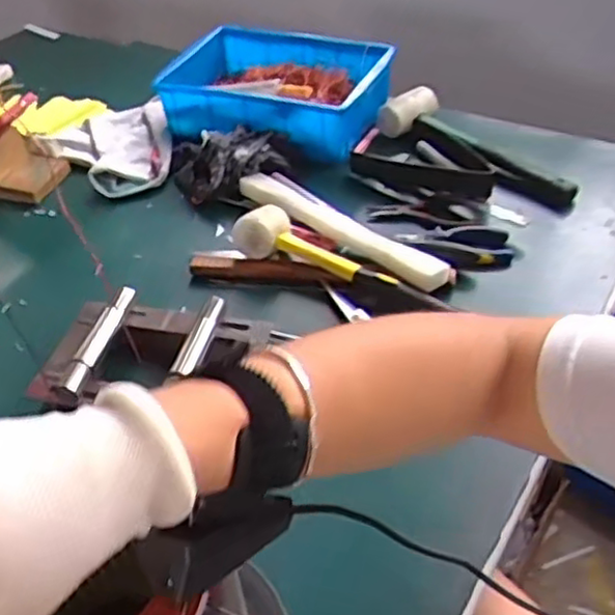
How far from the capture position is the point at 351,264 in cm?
75.4

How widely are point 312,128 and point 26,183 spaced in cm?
39.2

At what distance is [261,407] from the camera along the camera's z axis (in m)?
0.284

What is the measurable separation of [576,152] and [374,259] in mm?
365

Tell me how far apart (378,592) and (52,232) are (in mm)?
615

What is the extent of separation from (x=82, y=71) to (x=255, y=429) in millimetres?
1352

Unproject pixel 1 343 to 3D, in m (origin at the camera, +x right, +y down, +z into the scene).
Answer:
(-0.323, 0.038, 0.747)

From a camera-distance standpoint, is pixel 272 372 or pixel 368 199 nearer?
pixel 272 372

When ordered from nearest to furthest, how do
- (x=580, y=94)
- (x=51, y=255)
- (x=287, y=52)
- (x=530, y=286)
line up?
(x=530, y=286) → (x=51, y=255) → (x=287, y=52) → (x=580, y=94)

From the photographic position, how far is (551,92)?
1232 millimetres

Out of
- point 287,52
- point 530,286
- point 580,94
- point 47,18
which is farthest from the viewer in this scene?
point 47,18

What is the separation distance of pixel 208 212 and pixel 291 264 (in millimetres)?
178

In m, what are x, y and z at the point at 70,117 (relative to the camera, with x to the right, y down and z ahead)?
(-0.372, -0.298, 1.116)

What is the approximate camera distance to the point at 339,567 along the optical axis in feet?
1.680

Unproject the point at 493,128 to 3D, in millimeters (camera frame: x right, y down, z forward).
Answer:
(264, -255, 1025)

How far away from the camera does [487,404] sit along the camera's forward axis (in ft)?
1.170

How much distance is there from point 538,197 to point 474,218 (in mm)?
93

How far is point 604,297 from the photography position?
0.751m

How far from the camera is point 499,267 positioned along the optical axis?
79.0 cm

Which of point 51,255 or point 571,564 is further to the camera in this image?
point 571,564

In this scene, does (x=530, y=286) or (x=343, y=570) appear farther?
(x=530, y=286)

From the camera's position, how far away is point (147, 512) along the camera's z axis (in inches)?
9.60

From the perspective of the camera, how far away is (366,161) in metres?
0.926
